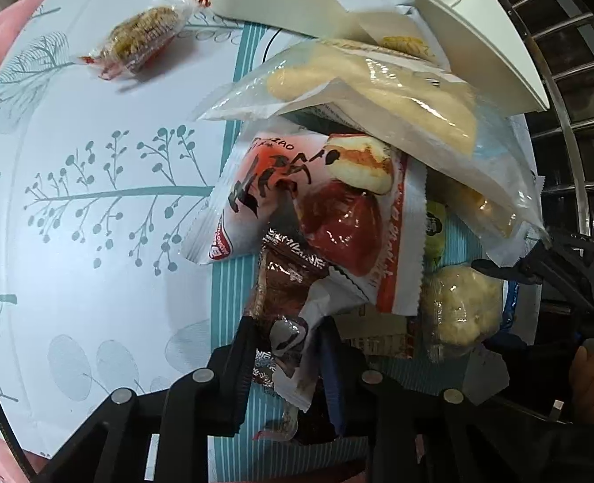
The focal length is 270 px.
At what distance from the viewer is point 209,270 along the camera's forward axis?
0.15 meters

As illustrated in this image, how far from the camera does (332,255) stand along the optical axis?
0.357ft

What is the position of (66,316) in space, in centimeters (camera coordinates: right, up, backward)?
(-14.1, -4.4, -11.8)

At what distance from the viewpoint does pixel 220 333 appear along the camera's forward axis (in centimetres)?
14.8

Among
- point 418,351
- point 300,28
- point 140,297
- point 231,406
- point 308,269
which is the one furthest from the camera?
point 418,351

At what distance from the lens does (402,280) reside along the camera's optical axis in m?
0.11

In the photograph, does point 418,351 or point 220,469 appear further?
point 418,351

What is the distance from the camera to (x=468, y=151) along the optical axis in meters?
0.10

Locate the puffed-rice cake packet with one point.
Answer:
[459,307]

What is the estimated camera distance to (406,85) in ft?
0.35

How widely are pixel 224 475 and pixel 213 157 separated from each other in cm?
22.3

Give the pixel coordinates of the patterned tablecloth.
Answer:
(77, 240)

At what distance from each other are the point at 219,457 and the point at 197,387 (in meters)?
0.14

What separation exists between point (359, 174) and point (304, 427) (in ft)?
0.47

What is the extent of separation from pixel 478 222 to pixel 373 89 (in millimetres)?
113

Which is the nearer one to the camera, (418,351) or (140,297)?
(140,297)

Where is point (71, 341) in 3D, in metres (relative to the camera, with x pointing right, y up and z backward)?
(-0.140, -0.060, -0.117)

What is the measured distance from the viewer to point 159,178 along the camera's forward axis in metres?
0.14

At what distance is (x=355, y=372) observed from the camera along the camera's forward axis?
0.266 ft

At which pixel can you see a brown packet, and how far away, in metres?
[285,293], 0.116 metres
